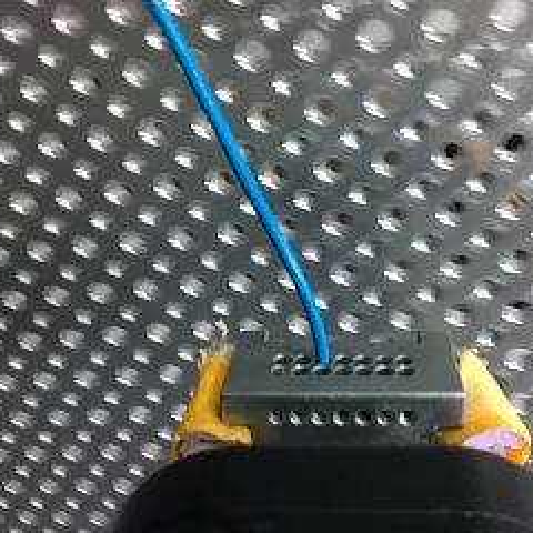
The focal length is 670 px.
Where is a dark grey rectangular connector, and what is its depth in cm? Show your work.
Pixel: (378, 398)
Edges: (225, 388), (460, 388)
Size in the image = 460 - 225 = 235 px
Actual size ≈ 4.0 cm
Distance = focal length × actual size / size in the image = 670 × 4.0 / 235 = 11.4 cm
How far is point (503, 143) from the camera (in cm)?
21.8
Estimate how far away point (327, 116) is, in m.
0.22
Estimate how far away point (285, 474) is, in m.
0.08
